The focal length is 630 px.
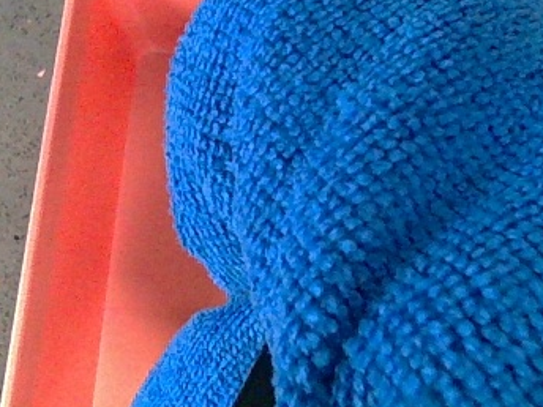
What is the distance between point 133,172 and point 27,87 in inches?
3.40

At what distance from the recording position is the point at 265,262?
7.2 centimetres

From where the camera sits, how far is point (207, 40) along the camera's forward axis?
0.287 feet

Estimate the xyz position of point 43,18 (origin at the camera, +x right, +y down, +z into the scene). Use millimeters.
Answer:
(-140, -114, 377)

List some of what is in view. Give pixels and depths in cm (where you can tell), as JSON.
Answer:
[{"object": "blue towel", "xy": [480, 232], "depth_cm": 6.7}, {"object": "pink bin", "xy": [87, 232]}]

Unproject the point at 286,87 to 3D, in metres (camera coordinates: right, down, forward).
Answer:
(0.002, -0.014, 0.076)

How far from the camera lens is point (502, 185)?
0.070 m

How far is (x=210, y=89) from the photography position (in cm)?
8.5

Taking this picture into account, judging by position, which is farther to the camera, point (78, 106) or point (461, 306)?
point (78, 106)

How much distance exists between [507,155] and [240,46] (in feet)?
0.119

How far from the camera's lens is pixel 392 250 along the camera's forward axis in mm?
67

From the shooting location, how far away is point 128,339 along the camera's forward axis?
1.098ft

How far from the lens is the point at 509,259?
6.5 cm

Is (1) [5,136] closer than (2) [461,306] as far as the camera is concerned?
No

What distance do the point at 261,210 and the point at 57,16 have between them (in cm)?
35.0

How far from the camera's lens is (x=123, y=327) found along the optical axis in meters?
0.336

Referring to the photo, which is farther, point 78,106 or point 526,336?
point 78,106

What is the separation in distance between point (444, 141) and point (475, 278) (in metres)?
0.016
